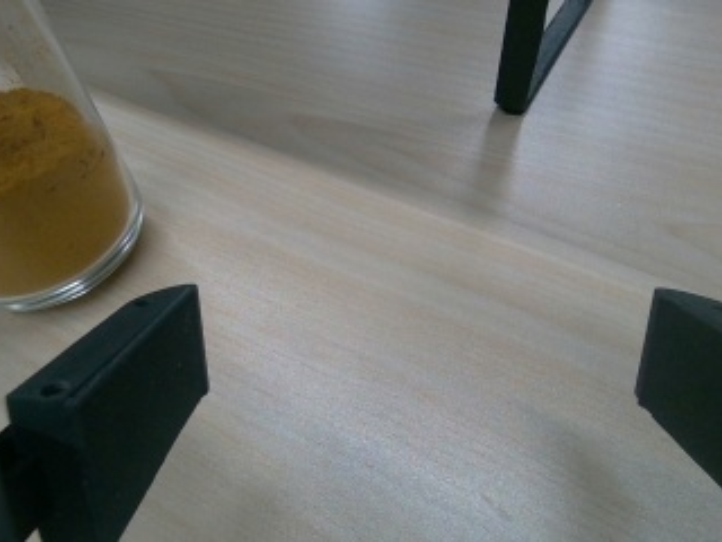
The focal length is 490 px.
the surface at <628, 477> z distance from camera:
11.1cm
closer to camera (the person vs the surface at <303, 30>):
person not visible
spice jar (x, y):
<3, 193>
